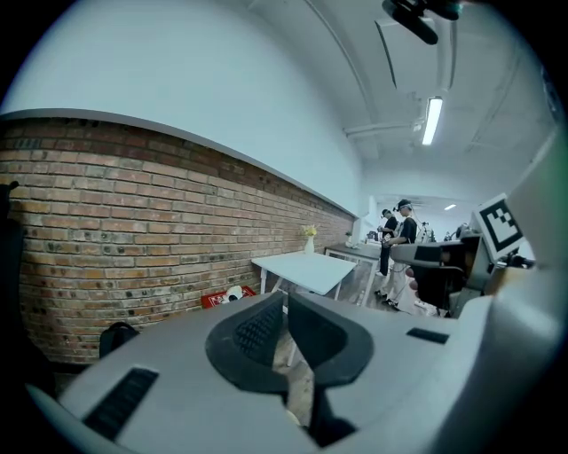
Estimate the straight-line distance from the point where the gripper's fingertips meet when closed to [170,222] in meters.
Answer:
0.773

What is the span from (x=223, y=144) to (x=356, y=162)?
3.221 metres

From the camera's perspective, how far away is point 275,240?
1210 mm

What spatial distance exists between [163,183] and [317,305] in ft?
2.717

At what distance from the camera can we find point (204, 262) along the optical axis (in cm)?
74.8

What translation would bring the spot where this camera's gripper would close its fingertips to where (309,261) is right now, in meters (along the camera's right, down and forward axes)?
(0.219, 0.249, 1.076)

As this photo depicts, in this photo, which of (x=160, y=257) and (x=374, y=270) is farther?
(x=374, y=270)

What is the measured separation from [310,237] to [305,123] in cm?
116.2

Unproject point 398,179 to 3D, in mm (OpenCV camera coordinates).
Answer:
(3127, -1321, 2895)

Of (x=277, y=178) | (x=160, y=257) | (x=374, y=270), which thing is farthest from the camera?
(x=374, y=270)

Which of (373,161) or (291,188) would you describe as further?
(373,161)

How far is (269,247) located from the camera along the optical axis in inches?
45.67

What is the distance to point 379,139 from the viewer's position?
101.05 inches

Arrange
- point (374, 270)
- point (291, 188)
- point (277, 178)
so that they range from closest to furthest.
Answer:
point (277, 178)
point (291, 188)
point (374, 270)

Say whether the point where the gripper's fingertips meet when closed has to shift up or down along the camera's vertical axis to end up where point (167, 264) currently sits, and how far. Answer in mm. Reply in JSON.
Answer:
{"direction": "down", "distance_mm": 147}

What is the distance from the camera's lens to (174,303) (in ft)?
1.990

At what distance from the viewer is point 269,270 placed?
0.874m

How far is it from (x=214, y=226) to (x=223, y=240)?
113 millimetres

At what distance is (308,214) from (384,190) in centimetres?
306.7

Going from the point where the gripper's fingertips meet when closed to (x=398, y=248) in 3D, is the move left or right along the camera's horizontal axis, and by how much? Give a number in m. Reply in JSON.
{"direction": "right", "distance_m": 0.172}

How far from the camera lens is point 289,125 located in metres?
0.947

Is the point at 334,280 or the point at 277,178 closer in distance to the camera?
the point at 334,280

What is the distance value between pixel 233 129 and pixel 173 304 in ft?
3.546

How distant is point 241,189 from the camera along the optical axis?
35.17 inches

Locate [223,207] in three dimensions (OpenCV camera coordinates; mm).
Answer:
(-388, -133, 809)

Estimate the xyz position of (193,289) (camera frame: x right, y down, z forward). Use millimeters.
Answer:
(-563, 382, 695)

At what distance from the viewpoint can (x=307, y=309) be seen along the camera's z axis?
0.084 m
